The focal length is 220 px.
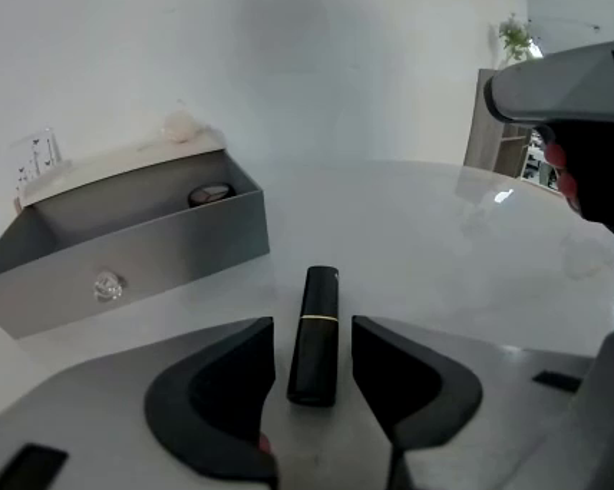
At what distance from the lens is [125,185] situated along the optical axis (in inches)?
7.28

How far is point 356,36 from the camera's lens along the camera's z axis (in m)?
0.31

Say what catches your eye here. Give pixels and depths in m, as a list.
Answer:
- lipstick (314,334): 0.105 m
- box (121,248): 0.107 m

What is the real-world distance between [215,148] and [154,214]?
10.5 centimetres

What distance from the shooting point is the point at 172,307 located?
13.3 centimetres

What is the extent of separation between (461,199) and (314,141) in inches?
11.36

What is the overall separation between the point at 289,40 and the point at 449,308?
43.1cm

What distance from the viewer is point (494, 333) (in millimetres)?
110

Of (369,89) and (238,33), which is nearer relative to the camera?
(238,33)

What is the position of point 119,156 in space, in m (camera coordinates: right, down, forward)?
(-0.245, -0.106, 0.216)

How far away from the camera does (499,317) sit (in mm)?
118

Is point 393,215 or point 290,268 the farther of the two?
point 393,215

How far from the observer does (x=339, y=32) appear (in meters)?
0.29

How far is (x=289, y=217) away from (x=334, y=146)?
0.940ft

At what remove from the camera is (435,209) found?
23.2 cm

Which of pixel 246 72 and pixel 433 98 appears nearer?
pixel 246 72

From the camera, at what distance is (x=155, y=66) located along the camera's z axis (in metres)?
0.21

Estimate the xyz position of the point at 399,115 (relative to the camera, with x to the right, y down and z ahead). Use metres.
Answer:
(0.240, -0.330, 0.468)
